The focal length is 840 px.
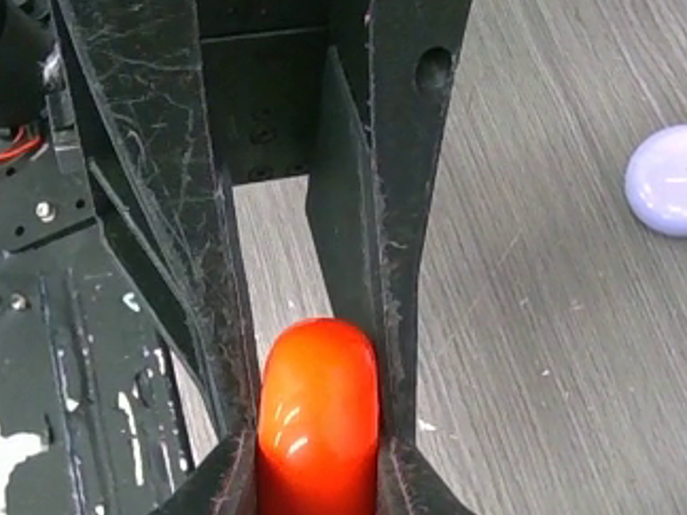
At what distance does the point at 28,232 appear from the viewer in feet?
1.534

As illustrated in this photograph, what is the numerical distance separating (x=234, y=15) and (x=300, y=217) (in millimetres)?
268

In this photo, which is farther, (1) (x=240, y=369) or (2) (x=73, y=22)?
(1) (x=240, y=369)

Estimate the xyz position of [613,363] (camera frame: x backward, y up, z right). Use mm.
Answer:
(-358, -46, 117)

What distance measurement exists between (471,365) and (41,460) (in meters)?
0.226

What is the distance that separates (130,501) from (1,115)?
0.228 metres

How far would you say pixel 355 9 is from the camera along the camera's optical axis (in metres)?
0.149

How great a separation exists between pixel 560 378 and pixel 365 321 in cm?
21.9

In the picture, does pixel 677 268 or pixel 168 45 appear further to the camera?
pixel 677 268

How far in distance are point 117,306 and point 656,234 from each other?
0.885 ft

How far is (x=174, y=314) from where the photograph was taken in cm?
18.6

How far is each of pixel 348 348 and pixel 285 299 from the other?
276 millimetres

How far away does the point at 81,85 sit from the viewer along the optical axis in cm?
16.3

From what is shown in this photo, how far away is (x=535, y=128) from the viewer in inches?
16.07

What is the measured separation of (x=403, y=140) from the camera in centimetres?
15.3

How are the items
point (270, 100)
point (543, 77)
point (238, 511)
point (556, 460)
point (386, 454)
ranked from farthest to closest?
point (543, 77)
point (556, 460)
point (270, 100)
point (386, 454)
point (238, 511)

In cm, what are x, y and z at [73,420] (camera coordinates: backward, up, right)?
(-42.4, -8.5, -14.1)

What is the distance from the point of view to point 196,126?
142 millimetres

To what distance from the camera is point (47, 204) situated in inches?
18.46

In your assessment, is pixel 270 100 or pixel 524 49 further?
pixel 524 49

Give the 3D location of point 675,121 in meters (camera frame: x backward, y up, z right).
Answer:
(-0.389, 0.061, 0.151)

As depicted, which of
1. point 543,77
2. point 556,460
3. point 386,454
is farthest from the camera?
point 543,77

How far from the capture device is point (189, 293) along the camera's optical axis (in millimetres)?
152
